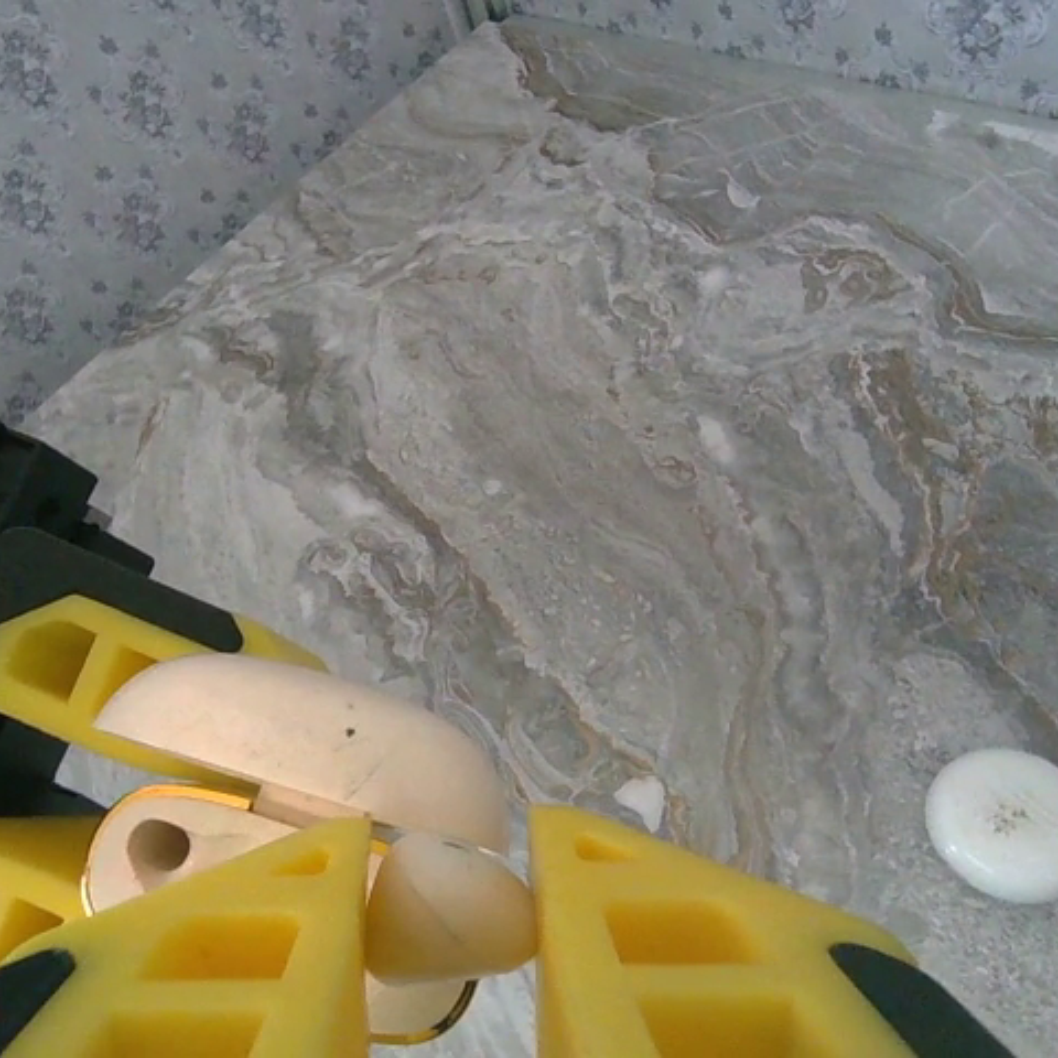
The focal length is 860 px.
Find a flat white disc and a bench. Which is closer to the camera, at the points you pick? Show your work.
Flat white disc: at (1015, 825), depth ≈ 27.8 cm
Bench: at (724, 439), depth ≈ 41.9 cm
Compare the depths: 27.8 < 41.9
Closer to the camera: flat white disc
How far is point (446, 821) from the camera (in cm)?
9.4
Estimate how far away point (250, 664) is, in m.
0.103
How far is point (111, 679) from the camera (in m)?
0.125
